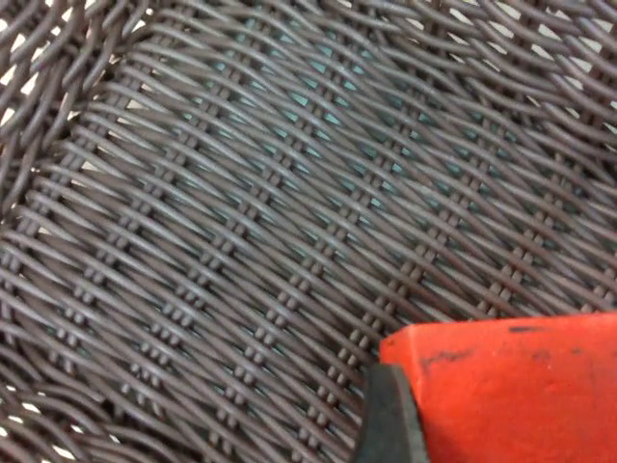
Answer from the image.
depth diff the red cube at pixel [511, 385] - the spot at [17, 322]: -6 cm.
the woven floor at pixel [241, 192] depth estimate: 16 cm.
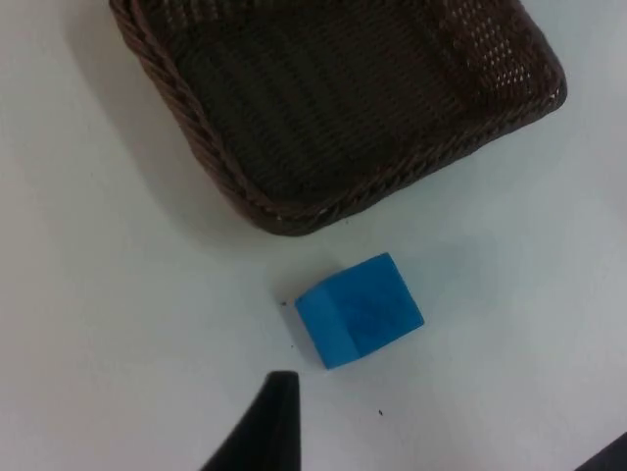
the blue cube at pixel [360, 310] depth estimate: 34 cm.
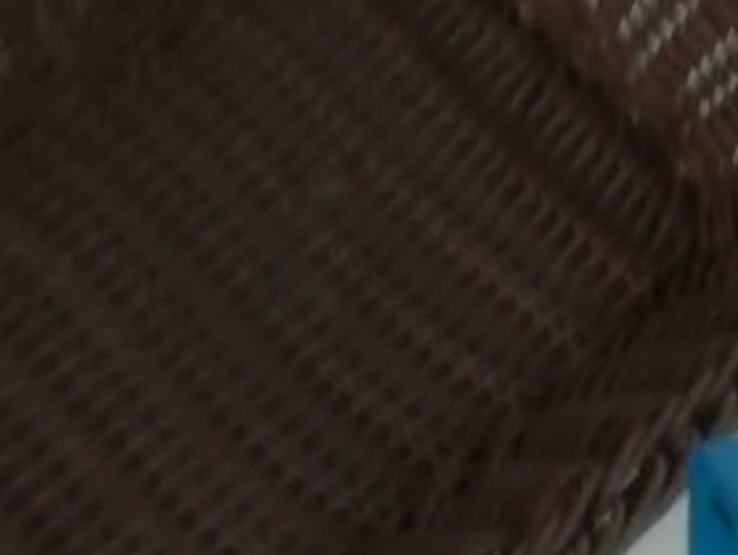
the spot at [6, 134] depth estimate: 37 cm.
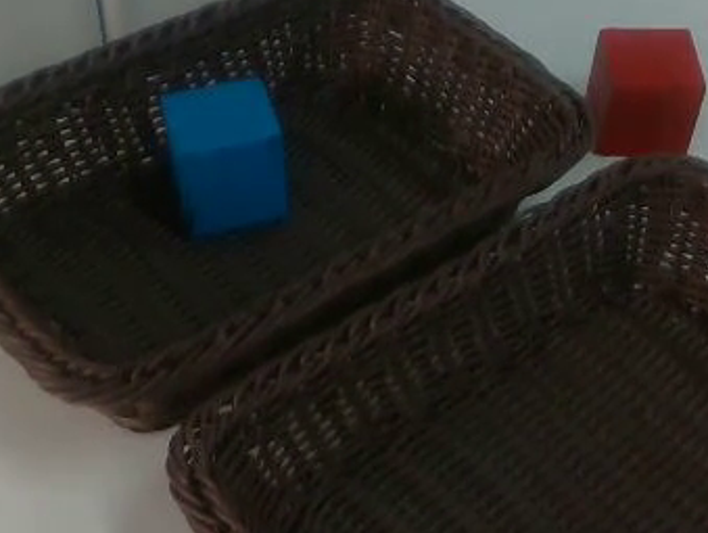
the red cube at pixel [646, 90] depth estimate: 65 cm.
